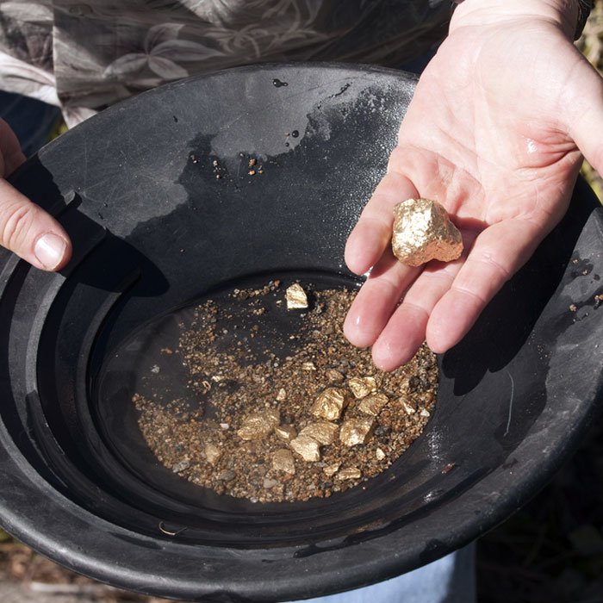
width across the gold nugget seen at [424, 233] (cm) = 4.0
